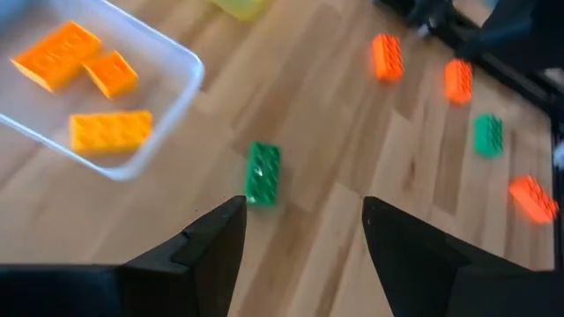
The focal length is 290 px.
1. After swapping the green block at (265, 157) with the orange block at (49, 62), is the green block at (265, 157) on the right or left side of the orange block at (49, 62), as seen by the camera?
left
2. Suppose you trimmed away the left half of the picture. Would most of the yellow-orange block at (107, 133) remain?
no
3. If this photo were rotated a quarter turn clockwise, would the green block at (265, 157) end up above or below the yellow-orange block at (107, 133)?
below
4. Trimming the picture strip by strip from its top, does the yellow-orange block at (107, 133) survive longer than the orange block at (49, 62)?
yes
